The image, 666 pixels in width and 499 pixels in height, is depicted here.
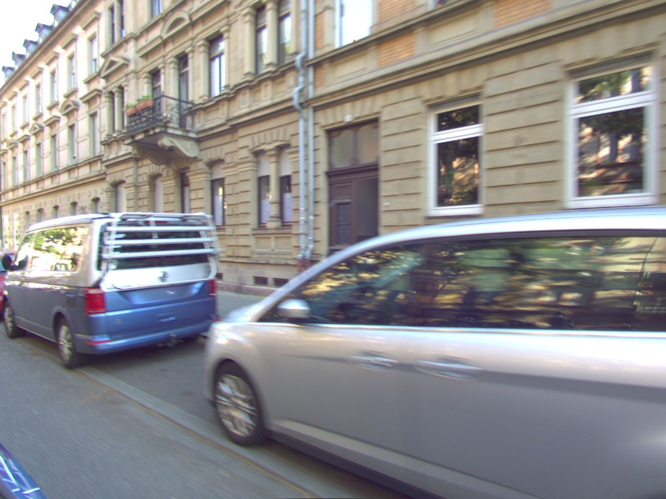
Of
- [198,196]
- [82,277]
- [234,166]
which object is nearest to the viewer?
[82,277]

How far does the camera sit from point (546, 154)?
260 inches

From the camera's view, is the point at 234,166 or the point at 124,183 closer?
the point at 234,166

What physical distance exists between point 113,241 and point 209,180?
866cm

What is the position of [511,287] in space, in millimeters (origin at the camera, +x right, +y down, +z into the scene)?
(1313, 275, 3078)

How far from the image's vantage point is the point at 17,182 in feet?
90.5

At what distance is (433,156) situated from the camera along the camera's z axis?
319 inches

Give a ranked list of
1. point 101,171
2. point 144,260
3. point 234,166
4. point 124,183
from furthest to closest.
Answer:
point 101,171
point 124,183
point 234,166
point 144,260

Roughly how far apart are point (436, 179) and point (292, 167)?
3896mm

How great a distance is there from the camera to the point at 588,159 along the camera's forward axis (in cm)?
678

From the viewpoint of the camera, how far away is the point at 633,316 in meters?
2.80

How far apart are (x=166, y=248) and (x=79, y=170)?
1819 cm

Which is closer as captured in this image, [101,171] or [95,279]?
[95,279]

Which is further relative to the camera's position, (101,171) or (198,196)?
(101,171)

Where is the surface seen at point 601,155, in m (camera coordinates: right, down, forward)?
(4.38, -1.49, 6.85)

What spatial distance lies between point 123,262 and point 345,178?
18.4 ft

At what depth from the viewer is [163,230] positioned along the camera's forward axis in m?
5.37

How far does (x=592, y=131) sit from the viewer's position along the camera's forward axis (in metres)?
6.82

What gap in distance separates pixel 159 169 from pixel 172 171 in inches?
34.7

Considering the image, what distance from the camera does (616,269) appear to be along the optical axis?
1.66 metres

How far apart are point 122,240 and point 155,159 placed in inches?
400

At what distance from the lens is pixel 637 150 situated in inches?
388

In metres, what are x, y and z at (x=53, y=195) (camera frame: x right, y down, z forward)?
(-15.47, -2.90, 22.75)
